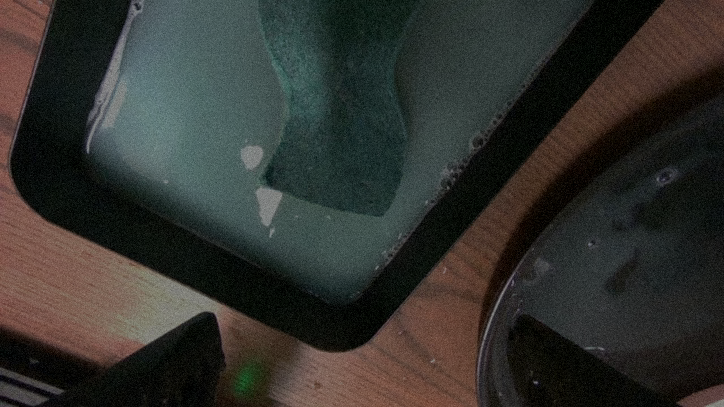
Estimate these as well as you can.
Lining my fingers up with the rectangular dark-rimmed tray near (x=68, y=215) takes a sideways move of 0.148 m to the left.
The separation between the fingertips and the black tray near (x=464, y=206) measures 0.112 m.
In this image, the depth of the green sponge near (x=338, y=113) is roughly 0.163 m.
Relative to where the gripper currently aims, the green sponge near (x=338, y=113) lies 0.011 m to the left and 0.037 m up.
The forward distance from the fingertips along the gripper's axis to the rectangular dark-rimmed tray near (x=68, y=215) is 0.090 m.
